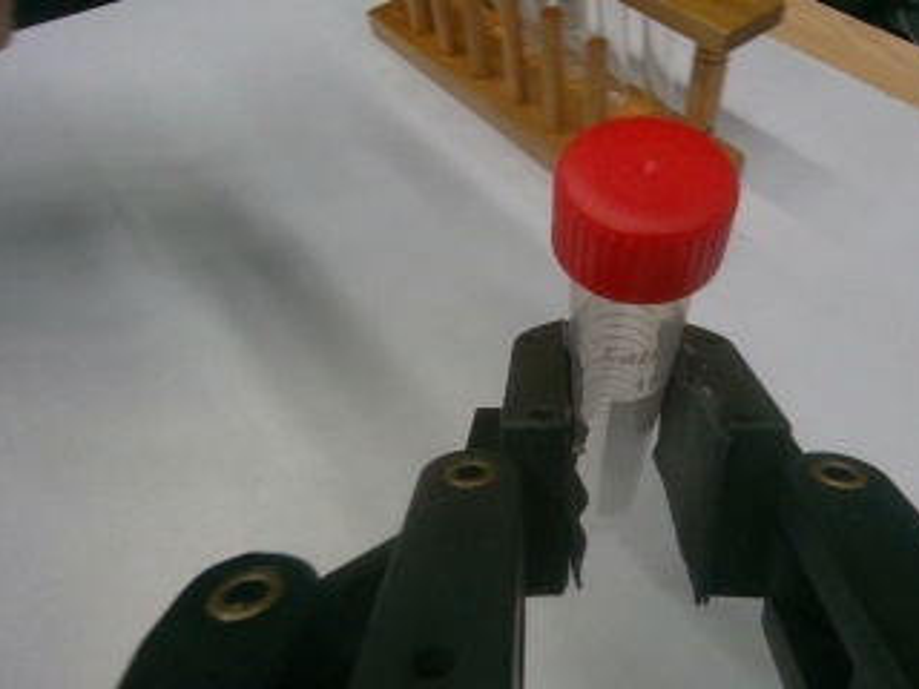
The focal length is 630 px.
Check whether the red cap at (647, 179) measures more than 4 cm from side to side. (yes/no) No
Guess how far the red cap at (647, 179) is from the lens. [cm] ~6.0 cm
